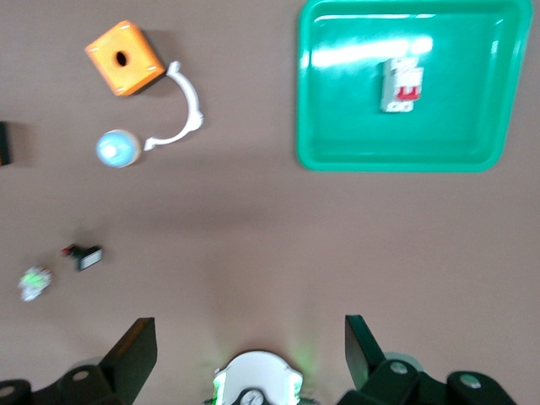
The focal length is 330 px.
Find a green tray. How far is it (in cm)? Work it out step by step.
Position in the image: (309, 101)
Edge pixels: (297, 86), (516, 86)
Apparent span = 516 − 297 = 219 px
Physical span ≈ 33.3 cm
Depth = focal length × physical span / apparent span = 330 × 33.3 / 219 = 50.2 cm
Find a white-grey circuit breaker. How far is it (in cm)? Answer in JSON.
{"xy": [402, 83], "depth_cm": 46.1}
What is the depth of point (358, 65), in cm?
51.7
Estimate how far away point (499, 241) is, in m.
0.596
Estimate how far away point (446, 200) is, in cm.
57.7
